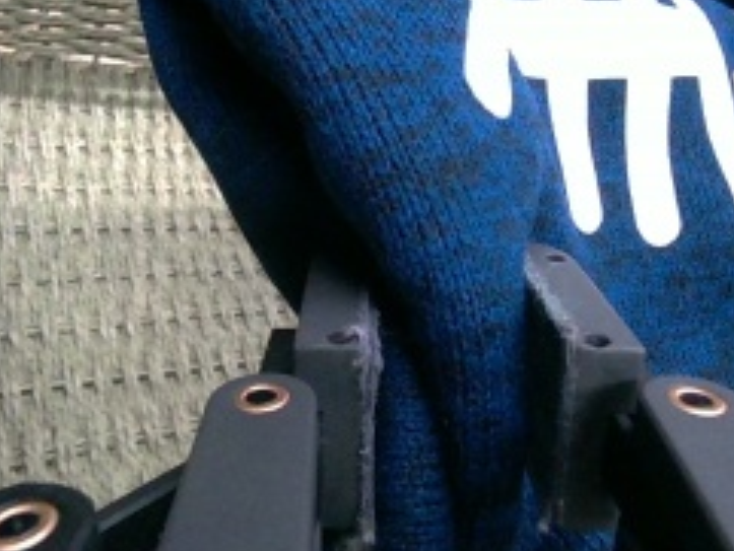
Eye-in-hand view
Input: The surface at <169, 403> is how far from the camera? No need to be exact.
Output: 11 inches
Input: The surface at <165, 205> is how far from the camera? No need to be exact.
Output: 13 inches
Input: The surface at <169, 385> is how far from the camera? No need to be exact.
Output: 11 inches
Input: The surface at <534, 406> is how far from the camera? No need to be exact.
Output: 3 inches
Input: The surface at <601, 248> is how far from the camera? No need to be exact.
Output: 5 inches
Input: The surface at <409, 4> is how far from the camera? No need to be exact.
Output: 4 inches
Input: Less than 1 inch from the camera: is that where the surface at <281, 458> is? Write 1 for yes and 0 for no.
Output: 0
